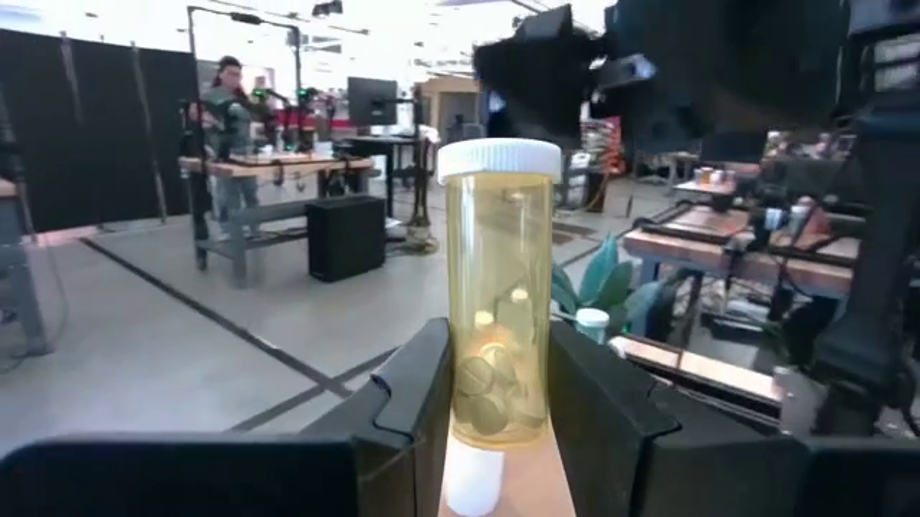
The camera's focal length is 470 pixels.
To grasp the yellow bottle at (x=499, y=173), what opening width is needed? 21 mm
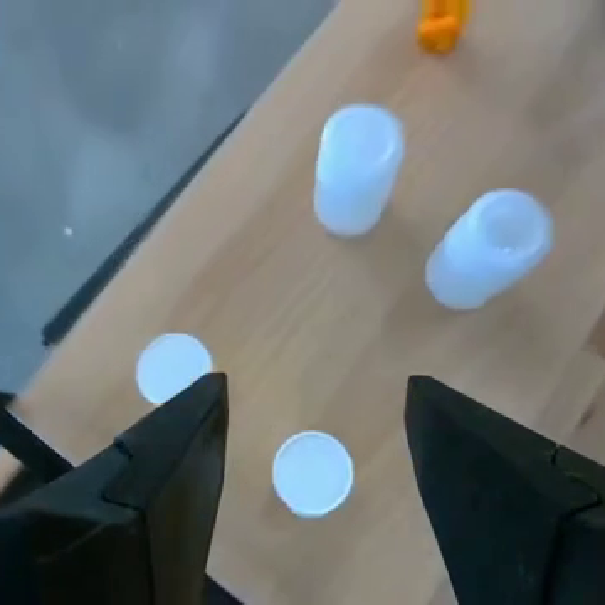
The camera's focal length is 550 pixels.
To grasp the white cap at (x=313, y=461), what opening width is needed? 26 mm
